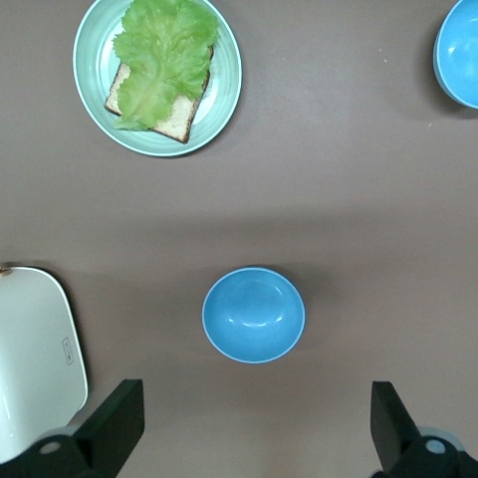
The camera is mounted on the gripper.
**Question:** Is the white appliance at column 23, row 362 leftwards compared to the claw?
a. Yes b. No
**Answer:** a

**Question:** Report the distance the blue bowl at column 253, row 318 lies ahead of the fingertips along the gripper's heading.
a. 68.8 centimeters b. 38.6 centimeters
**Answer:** b

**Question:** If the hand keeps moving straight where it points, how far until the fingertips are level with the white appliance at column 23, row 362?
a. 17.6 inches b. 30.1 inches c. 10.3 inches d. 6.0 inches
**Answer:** c

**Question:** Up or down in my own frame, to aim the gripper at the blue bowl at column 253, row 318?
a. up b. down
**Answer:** b

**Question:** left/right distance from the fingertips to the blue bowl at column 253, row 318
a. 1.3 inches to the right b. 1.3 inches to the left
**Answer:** b

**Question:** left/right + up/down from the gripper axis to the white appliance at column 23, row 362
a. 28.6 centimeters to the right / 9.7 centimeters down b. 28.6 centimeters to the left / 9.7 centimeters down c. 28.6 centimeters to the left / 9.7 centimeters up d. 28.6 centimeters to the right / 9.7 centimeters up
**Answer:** b

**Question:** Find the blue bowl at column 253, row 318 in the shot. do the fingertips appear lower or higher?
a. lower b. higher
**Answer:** a

